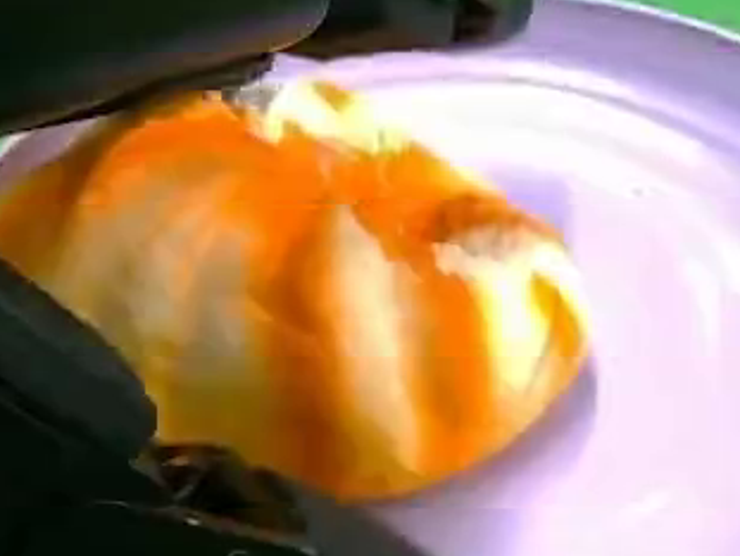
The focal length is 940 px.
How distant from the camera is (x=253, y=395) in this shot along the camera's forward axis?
140 millimetres

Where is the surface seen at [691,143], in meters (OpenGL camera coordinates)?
(0.077, 0.032, -0.226)

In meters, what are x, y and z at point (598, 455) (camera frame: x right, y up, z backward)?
(0.039, -0.031, -0.163)

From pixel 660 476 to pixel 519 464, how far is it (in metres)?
0.02

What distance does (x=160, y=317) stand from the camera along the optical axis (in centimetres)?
13.7

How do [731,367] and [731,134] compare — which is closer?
[731,367]

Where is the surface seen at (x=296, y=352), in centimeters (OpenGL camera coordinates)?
(-1.1, -1.1, -14.1)

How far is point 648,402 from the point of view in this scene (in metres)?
0.17

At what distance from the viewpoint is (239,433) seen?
14.1 cm

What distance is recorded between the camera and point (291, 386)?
14.1cm

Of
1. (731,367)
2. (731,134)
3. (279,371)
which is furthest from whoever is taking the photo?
(731,134)

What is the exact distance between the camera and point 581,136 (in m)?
0.23

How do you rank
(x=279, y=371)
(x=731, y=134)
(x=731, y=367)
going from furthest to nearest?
(x=731, y=134) > (x=731, y=367) > (x=279, y=371)

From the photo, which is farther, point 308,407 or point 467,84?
point 467,84

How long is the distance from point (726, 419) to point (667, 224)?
0.06 meters

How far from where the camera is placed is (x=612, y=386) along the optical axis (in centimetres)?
17.5

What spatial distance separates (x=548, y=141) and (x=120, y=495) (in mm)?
169

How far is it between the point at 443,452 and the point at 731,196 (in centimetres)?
10.5

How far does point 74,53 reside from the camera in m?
0.07

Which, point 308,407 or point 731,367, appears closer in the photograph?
point 308,407

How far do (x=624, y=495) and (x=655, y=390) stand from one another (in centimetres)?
2.5

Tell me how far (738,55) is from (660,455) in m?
0.11

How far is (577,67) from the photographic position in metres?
0.25
